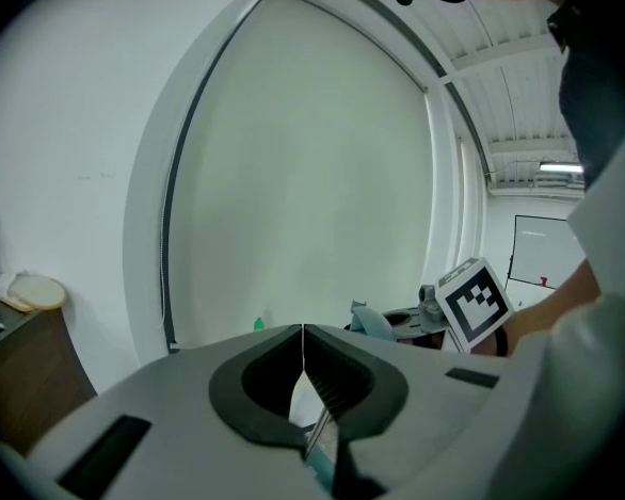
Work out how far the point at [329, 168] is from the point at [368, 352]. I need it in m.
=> 0.674
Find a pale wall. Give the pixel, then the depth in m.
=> [304, 188], 0.585 m
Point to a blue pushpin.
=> Not found.
